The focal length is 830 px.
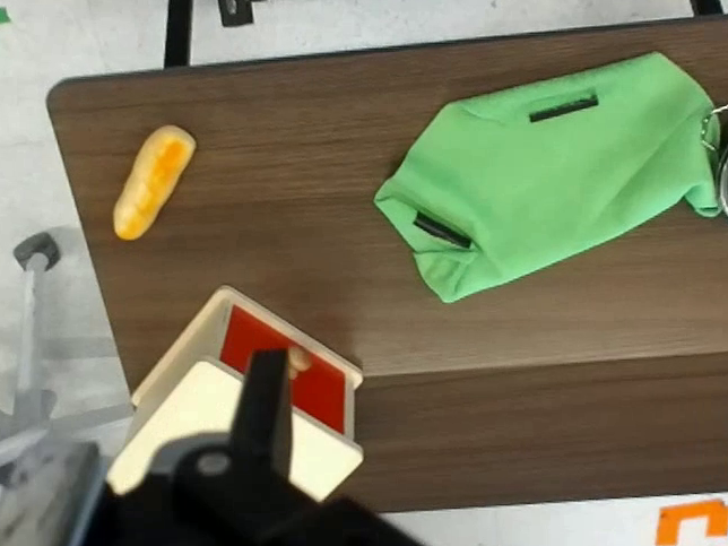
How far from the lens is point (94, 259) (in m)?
0.684

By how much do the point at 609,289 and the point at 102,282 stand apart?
0.419 meters

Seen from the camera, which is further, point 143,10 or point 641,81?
point 143,10

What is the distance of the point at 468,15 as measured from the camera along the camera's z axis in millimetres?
1249

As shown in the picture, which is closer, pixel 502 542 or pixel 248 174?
pixel 248 174

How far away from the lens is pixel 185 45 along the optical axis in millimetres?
1088

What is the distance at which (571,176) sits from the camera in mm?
616

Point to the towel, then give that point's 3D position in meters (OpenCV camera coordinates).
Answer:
(553,175), at (0.141, -0.072, 0.618)

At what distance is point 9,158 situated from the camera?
4.632 feet

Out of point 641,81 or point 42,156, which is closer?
point 641,81

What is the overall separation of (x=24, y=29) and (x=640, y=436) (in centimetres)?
109.5

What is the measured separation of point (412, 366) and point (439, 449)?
0.312 ft

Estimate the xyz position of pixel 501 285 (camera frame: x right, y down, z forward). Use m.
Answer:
(0.113, 0.010, 0.677)

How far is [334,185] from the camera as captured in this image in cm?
64.3

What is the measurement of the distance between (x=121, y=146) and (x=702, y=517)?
1.542m

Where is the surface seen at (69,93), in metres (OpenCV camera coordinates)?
(-0.215, -0.131, 0.615)

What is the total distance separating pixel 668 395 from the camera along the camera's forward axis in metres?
0.724

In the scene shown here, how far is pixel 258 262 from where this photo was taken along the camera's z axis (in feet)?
2.222
